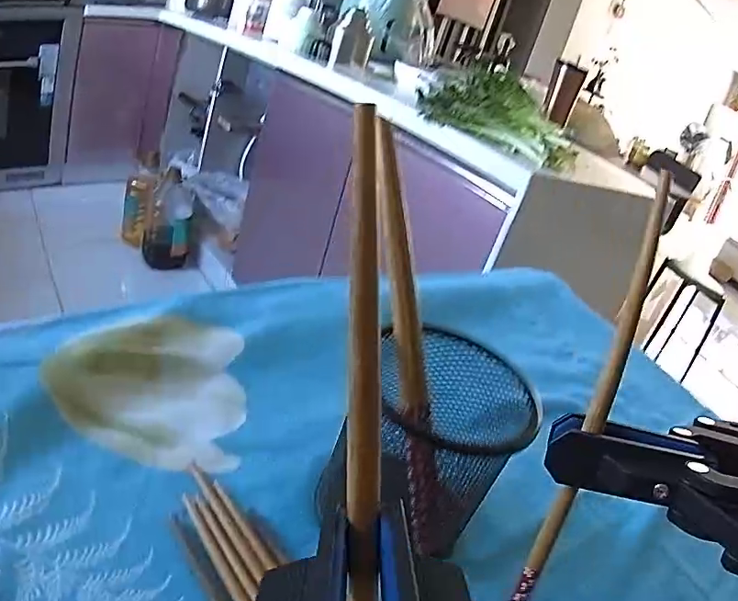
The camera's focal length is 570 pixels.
The camera is separated from the surface at (309,53) by 1387 millimetres.
From where the picture was taken, the surface at (138,308) is about 348 millimetres away.
Depth comparison of the surface at (456,339) and the surface at (57,206): the farther is the surface at (57,206).
Seen from the camera, the surface at (146,437) lies at a depth of 281 millimetres.
The camera is separated from the surface at (731,590) by 296 millimetres.
